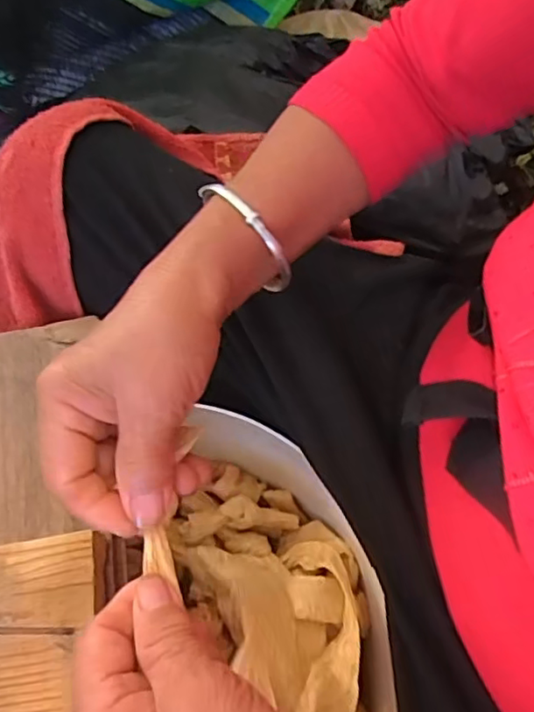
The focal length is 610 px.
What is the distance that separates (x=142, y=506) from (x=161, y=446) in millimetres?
29

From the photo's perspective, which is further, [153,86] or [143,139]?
[153,86]

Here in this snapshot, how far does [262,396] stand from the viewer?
16.25 inches

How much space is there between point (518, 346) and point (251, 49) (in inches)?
20.28

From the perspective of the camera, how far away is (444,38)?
29.1cm

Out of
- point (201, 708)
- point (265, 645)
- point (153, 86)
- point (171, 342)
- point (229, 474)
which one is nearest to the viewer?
point (201, 708)

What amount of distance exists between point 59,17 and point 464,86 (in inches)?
24.00

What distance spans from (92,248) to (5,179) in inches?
2.99

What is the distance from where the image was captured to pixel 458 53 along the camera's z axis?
11.32 inches

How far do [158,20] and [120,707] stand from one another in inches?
30.88

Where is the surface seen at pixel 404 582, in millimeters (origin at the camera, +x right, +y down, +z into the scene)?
(73, 120, 346)

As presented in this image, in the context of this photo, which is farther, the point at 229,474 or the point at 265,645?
the point at 229,474

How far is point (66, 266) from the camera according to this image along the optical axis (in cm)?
42.7

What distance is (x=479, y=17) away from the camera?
271 millimetres

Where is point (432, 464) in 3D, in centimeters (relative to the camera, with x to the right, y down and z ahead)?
(8.3, 5.3, 31.5)

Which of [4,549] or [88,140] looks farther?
[88,140]

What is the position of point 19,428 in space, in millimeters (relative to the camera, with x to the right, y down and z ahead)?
(-163, 46, 404)

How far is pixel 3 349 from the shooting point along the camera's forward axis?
0.436 metres

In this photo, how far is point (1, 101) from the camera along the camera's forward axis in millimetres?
759

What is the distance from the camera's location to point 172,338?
0.872ft

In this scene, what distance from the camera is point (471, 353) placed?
32.4 cm

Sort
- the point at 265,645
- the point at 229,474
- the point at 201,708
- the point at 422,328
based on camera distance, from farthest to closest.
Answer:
the point at 229,474
the point at 422,328
the point at 265,645
the point at 201,708

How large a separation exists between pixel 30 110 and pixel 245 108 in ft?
1.328
